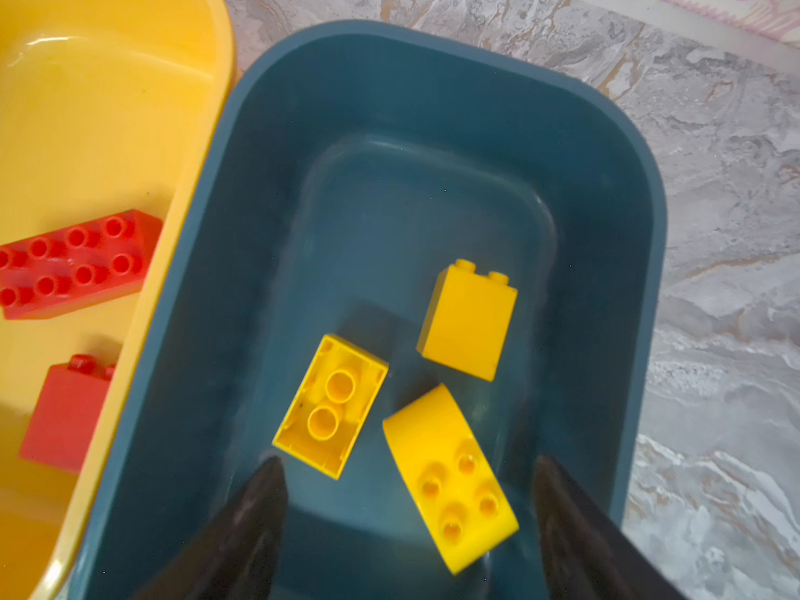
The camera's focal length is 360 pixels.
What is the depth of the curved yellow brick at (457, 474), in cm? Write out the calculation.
Physical span: about 3.2 cm
Edges: (412, 497), (486, 460)
Span in the image = sqrt((486 - 412)^2 + (497 - 460)^2) = 83 px
Depth = focal length * physical span / span in the image = 360 * 3.2 / 83 = 13.9 cm
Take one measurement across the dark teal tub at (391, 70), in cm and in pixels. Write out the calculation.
Physical span: about 16.3 cm
Edges: (163, 290), (636, 433)
Span in the image = sqrt((636 - 163)^2 + (433 - 290)^2) = 494 px
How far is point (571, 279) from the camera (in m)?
0.174
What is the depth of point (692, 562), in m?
0.179
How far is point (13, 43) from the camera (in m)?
0.183
